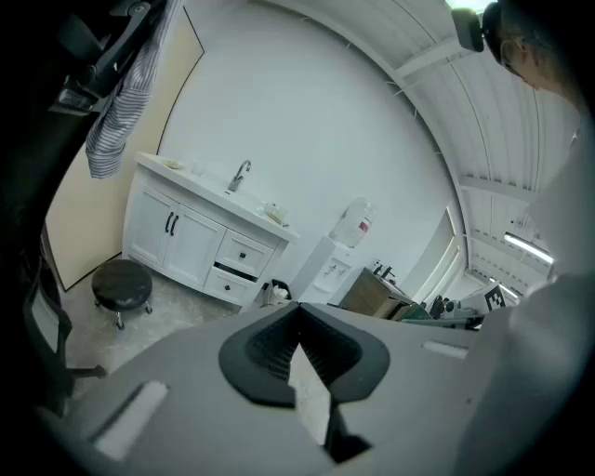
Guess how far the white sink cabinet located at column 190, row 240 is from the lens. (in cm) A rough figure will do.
Roughly 66 cm

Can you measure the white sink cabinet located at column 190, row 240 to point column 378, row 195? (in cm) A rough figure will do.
Roughly 170 cm

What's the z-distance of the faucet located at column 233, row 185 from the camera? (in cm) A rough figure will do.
Roughly 95 cm

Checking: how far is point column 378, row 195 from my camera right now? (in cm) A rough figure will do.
Roughly 137 cm

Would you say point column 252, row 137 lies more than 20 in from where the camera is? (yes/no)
Yes

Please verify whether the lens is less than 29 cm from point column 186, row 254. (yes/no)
No

